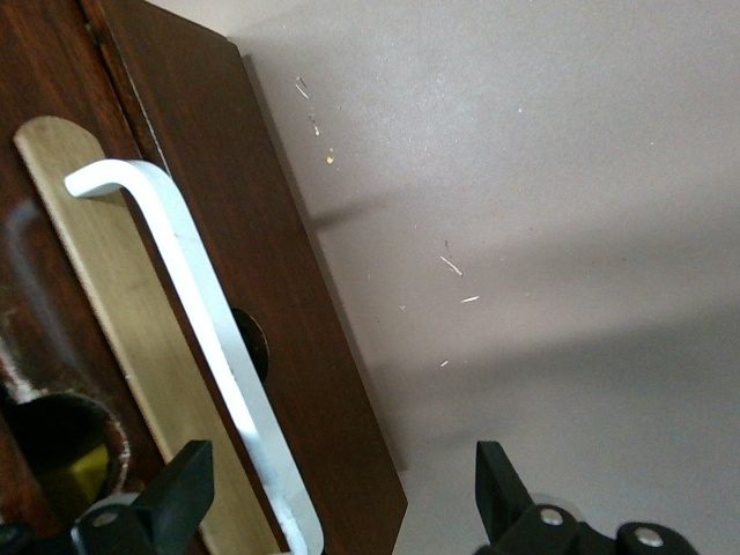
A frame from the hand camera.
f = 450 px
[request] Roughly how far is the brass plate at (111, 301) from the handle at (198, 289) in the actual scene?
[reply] Roughly 31 mm in a straight line.
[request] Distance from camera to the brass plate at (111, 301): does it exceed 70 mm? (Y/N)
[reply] Y
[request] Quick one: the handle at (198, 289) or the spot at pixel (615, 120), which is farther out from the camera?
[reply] Probably the spot at pixel (615, 120).
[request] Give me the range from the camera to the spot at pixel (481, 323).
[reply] I'd say 278 mm.
